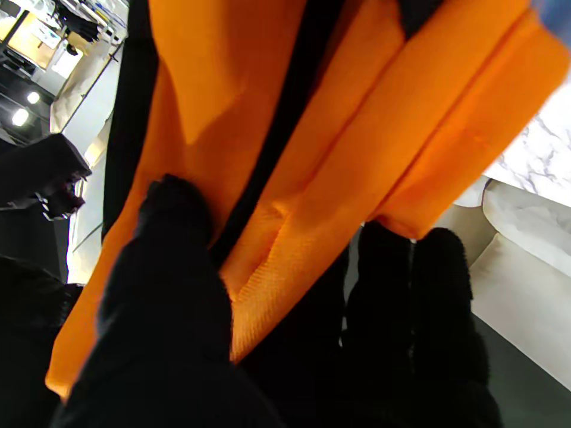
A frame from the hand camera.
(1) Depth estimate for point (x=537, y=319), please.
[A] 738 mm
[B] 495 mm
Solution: B
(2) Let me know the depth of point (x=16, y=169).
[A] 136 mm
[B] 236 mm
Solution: A
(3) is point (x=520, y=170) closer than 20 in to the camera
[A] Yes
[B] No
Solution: A
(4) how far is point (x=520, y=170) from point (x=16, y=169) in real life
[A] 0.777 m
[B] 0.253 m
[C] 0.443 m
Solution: C
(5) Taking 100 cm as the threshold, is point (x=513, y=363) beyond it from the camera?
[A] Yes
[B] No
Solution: B
